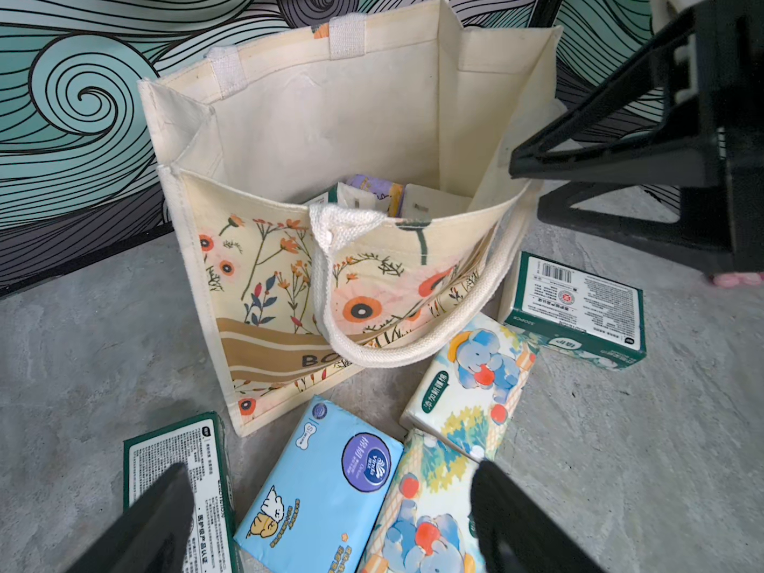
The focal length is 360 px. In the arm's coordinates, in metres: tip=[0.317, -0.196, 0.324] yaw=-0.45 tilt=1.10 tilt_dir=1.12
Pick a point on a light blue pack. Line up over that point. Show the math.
Light blue pack: pixel (319, 495)
Where the gripper would land: (335, 525)
Gap right in the image ≈ -0.014 m
Gap up in the image ≈ 0.021 m
Image right, in the arm's axes = (cos(yaw), sin(yaw)) = (cos(-0.45), sin(-0.45)) = (0.900, -0.435)
Image up, in the arm's axes = (-sin(yaw), cos(yaw)) = (0.435, 0.900)
Move = gap right × image right + gap up × image up = -0.014 × (0.900, -0.435) + 0.021 × (0.435, 0.900) = (-0.003, 0.025) m
Goal = tip + move = (0.317, -0.196) + (-0.003, 0.025) = (0.314, -0.171) m
Length of the move = √((-0.003)² + 0.025²) = 0.025 m
Lined up before the move (within 0.02 m)? 0.025 ≥ 0.02, so no
